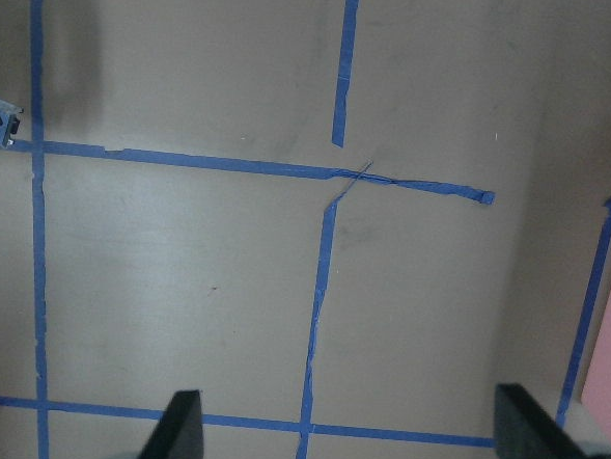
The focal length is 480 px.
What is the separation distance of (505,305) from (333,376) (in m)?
0.168

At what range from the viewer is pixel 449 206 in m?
0.405

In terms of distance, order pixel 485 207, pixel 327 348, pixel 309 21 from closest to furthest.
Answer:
1. pixel 309 21
2. pixel 485 207
3. pixel 327 348

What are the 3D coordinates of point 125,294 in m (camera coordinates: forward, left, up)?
(0.429, 0.160, -0.057)

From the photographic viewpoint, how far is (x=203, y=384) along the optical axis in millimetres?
449

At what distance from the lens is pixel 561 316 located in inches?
16.84

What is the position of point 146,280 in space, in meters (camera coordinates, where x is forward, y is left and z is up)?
(0.425, 0.140, -0.045)

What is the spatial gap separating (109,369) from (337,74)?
33.3 centimetres

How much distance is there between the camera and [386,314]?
16.91 inches

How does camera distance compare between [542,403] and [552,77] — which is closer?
[552,77]

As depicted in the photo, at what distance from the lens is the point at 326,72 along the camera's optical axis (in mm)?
381

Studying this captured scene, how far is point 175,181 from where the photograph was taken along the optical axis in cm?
40.4

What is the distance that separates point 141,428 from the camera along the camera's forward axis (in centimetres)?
46.1

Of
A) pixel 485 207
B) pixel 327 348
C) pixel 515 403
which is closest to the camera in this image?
pixel 515 403

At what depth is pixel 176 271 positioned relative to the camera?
1.387 ft

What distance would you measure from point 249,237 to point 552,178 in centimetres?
26.1

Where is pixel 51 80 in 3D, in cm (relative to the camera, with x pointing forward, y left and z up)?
(38.5, 20.4, 12.0)

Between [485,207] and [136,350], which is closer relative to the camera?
[485,207]

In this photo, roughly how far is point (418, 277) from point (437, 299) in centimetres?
2.7

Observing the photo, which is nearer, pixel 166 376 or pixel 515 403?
pixel 515 403

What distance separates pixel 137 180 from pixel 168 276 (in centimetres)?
8.8

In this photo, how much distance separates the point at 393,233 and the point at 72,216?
10.86 inches

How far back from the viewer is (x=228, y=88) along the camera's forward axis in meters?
0.385
